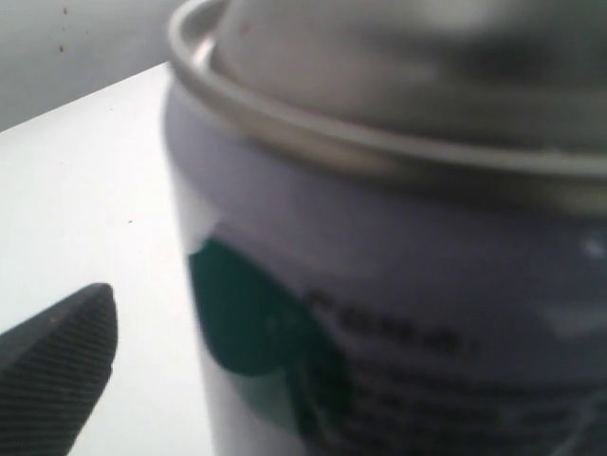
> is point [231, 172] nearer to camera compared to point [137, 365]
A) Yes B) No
B
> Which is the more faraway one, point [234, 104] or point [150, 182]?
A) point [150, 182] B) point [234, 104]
B
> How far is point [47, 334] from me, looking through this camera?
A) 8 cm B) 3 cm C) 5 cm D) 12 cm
A
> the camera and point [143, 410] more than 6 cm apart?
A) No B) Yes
B
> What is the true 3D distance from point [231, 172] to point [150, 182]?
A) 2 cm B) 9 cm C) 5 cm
C
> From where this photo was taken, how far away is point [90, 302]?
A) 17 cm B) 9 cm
B
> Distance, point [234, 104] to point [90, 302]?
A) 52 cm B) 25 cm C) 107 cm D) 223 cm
B
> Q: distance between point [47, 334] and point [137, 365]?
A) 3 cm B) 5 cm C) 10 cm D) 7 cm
C
